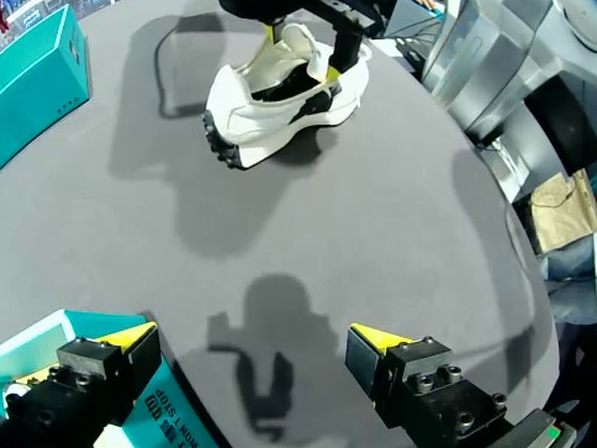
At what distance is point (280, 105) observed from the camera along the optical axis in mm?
265

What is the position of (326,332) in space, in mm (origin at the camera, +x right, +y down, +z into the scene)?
(33, 119, 271)

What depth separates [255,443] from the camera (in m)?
0.213

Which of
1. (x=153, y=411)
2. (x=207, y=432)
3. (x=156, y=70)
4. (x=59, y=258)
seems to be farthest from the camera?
(x=156, y=70)

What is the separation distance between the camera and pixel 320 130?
14.24 inches

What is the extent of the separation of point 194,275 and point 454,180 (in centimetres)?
41.4

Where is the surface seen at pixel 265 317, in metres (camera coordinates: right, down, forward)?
(-0.034, 0.100, 0.266)

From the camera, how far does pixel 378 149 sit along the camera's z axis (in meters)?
0.368

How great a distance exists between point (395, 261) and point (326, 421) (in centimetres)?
21.2

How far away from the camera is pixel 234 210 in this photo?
301mm

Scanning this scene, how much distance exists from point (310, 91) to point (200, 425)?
15.29 inches

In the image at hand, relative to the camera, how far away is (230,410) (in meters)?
0.223

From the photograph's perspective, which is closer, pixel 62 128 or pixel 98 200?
pixel 98 200

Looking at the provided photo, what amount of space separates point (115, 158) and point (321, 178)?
292 mm

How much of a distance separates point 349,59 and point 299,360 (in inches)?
12.28

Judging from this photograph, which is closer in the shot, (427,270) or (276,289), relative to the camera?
(276,289)

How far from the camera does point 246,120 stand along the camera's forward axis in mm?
260

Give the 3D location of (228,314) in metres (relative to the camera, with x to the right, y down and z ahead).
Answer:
(-0.073, 0.097, 0.261)

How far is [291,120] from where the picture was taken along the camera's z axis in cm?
30.3

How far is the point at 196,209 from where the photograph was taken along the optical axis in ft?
0.962

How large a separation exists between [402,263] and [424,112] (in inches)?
11.84

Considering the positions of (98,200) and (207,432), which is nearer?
(207,432)

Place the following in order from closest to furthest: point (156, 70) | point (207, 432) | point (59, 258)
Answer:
point (207, 432)
point (59, 258)
point (156, 70)
